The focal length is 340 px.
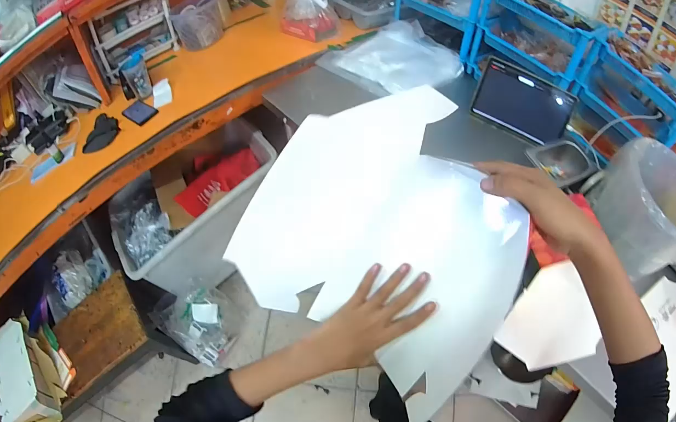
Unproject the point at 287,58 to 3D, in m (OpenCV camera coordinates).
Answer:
(-0.162, -0.465, 0.951)

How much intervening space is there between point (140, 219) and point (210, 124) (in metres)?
0.45

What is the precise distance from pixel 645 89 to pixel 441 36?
0.64m

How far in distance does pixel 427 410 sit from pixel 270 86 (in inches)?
36.44

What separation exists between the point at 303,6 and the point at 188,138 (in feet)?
1.78

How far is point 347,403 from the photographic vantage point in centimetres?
114.6

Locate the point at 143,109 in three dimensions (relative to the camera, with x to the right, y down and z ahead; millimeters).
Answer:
(-615, -319, 895)

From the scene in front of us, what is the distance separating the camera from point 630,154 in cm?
43.6

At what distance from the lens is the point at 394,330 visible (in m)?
0.34

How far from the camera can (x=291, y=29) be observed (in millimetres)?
1016

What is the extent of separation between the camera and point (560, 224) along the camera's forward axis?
0.735 ft

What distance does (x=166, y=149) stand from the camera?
85.7 centimetres

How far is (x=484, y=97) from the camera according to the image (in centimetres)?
76.2

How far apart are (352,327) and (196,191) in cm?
97.9

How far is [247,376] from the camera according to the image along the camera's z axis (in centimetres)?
31.2

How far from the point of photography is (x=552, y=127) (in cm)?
69.7

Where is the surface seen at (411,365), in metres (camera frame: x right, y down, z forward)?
(0.075, 0.162, 0.322)

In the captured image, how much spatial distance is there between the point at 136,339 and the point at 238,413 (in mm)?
803
